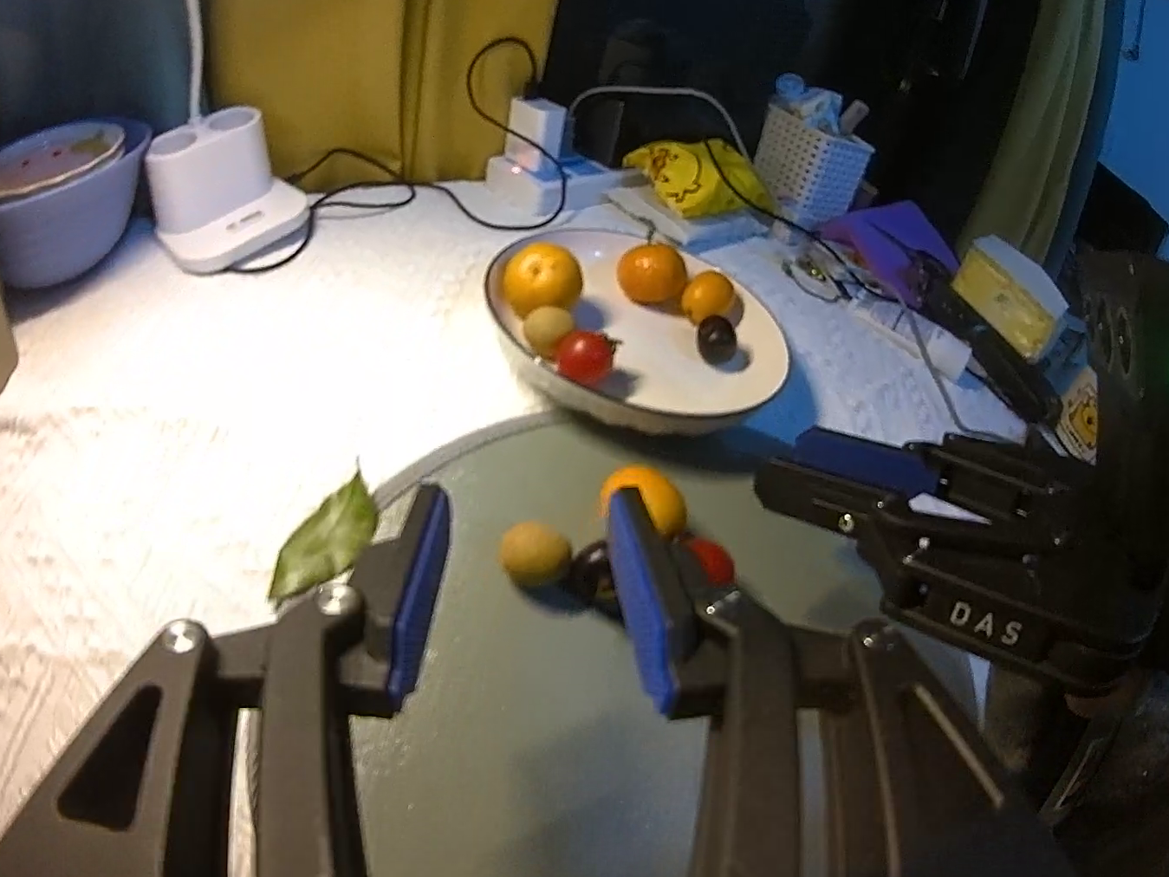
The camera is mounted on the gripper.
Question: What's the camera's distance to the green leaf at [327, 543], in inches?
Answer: 7.1 in.

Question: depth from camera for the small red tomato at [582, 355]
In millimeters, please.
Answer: 249 mm.

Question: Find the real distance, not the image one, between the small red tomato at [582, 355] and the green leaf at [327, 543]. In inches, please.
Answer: 5.5 in.

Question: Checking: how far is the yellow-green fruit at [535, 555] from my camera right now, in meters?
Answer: 0.174 m.

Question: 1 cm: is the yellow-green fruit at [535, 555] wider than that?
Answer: Yep.

